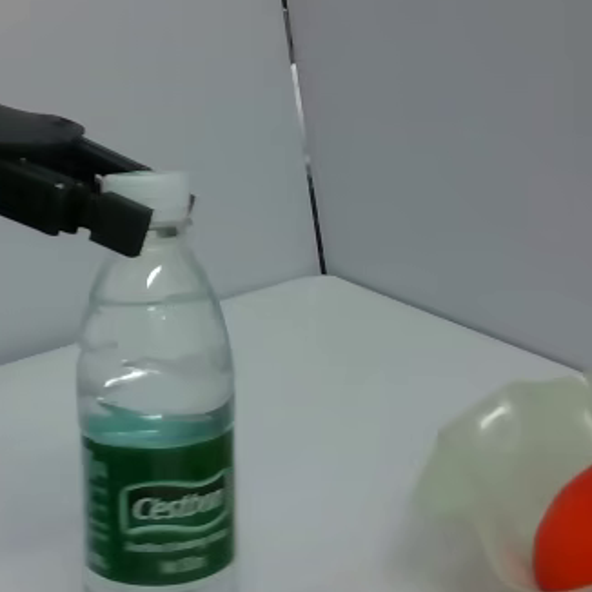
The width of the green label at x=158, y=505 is 6 centimeters.
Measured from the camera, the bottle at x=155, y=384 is 41 centimeters away.
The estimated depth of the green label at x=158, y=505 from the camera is 41 centimeters.
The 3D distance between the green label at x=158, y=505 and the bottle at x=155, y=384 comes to 5 centimeters.
